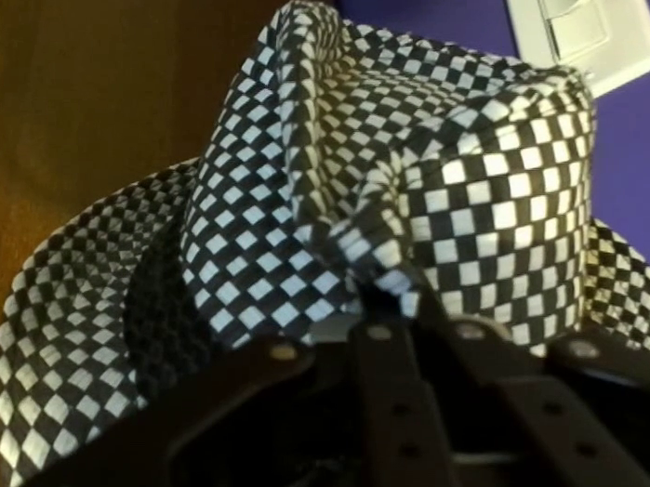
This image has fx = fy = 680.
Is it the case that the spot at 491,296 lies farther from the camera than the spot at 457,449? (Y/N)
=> Y
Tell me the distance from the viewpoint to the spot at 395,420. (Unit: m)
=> 0.096 metres
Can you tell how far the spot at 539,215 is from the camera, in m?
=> 0.167 metres
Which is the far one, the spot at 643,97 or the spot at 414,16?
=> The spot at 414,16
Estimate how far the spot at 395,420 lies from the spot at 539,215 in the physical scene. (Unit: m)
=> 0.088 metres
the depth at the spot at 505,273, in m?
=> 0.167 metres
